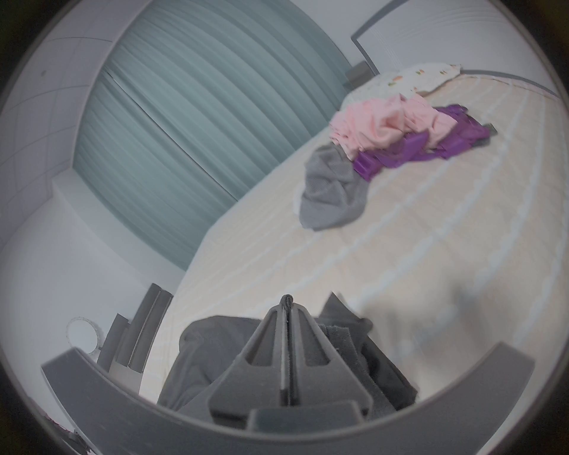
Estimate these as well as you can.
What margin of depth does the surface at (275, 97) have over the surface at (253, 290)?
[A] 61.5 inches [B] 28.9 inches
B
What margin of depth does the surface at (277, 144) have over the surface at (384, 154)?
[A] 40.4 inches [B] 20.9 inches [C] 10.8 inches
A
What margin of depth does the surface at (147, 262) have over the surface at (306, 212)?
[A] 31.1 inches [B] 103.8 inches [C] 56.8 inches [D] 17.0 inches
C
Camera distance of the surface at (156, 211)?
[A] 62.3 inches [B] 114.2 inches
A
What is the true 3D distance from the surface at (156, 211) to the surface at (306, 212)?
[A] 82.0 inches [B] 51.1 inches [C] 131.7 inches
A
